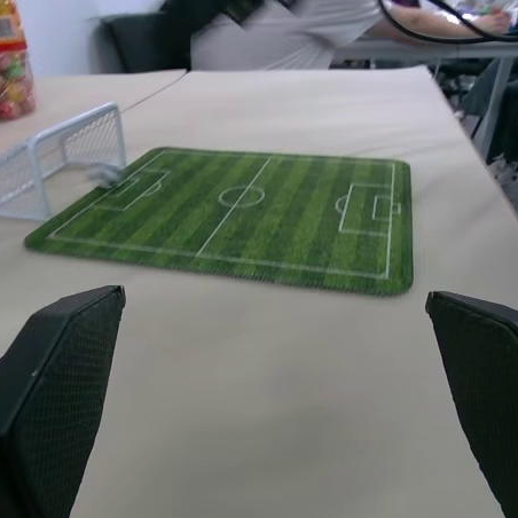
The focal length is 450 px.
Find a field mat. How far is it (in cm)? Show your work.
Pixel: (245, 219)
Edge pixels: (78, 199), (412, 230)
Size in pixels = sqrt((412 - 78)^2 + (230 - 199)^2) = 335 px
True size: about 22.9 cm
Depth = focal length * true size / size in pixels = 450 * 22.9 / 335 = 30.8 cm
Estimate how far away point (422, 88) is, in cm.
56.5
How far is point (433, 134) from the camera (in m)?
0.414
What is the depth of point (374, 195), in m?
0.309
